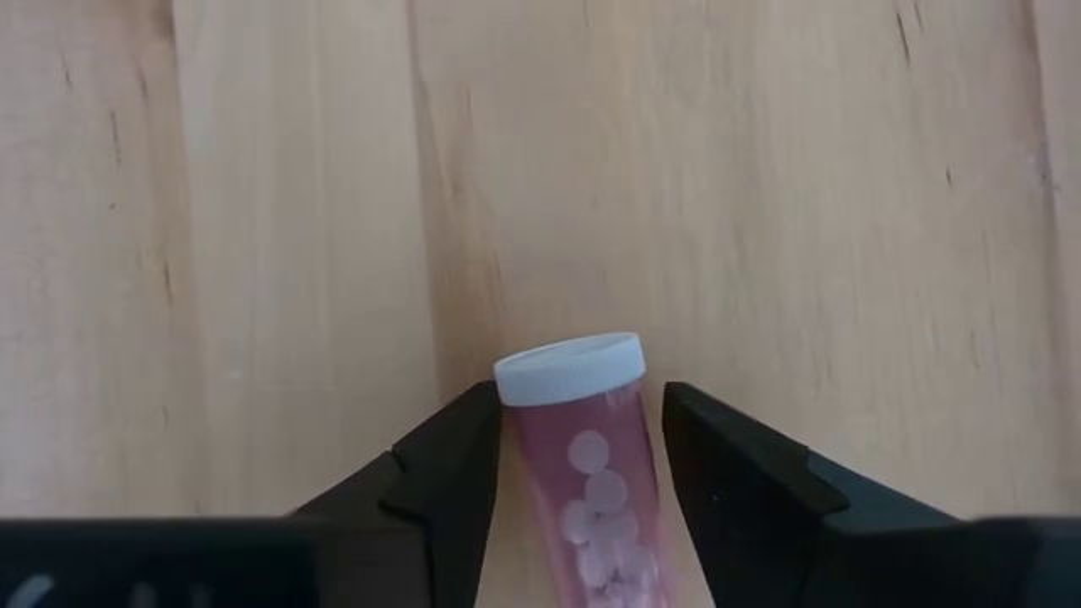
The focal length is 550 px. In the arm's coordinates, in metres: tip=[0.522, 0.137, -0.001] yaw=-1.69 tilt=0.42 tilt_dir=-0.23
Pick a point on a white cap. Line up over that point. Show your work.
White cap: at (573, 370)
Spot straight below the gripper: (593, 400)
Offset right in the picture ≈ -0.006 m
Offset up in the picture ≈ 0.007 m
Picture right, in the arm's axes = (cos(yaw), sin(yaw)) = (cos(-1.69), sin(-1.69)) = (-0.119, -0.993)
Picture up, in the arm's axes = (-sin(yaw), cos(yaw)) = (0.993, -0.119)
Move = offset right × picture right + offset up × picture up = -0.006 × (-0.119, -0.993) + 0.007 × (0.993, -0.119) = (0.008, 0.005) m
Target = tip + move = (0.522, 0.137) + (0.008, 0.005) = (0.530, 0.142) m
Distance to move = √(0.008² + 0.005²) = 0.009 m
Lined up already (within 0.02 m)? 0.009 < 0.02, so yes
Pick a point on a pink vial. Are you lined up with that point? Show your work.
Pink vial: at (583, 482)
Spot straight below the gripper: (593, 400)
Offset right in the picture ≈ -0.003 m
Offset up in the picture ≈ -0.014 m
Picture right, in the arm's axes = (cos(yaw), sin(yaw)) = (cos(-1.69), sin(-1.69)) = (-0.119, -0.993)
Picture up, in the arm's axes = (-sin(yaw), cos(yaw)) = (0.993, -0.119)
Move = offset right × picture right + offset up × picture up = -0.003 × (-0.119, -0.993) + (-0.014) × (0.993, -0.119) = (-0.014, 0.005) m
Target = tip + move = (0.522, 0.137) + (-0.014, 0.005) = (0.508, 0.142) m
Distance to move = √((-0.014)² + 0.005²) = 0.015 m
Lined up (within 0.02 m)? 0.015 < 0.02, so yes
